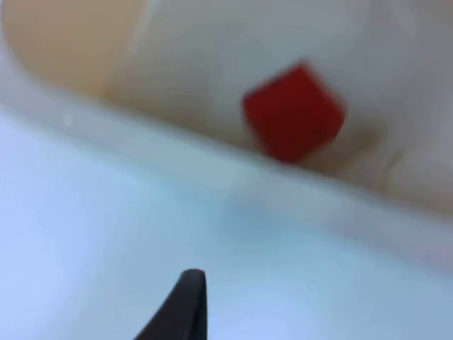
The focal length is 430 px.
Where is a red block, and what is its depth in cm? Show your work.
Position in the image: (293, 113)
Edge pixels: (257, 138), (329, 92)
Apparent size = sqrt((329 - 257)**2 + (138 - 92)**2) = 85 px
True size ~ 5.6 cm
Distance = focal length * true size / apparent size = 430 * 5.6 / 85 = 28.3 cm
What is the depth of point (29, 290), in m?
0.319
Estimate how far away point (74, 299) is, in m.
0.315
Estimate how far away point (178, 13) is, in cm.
35.4
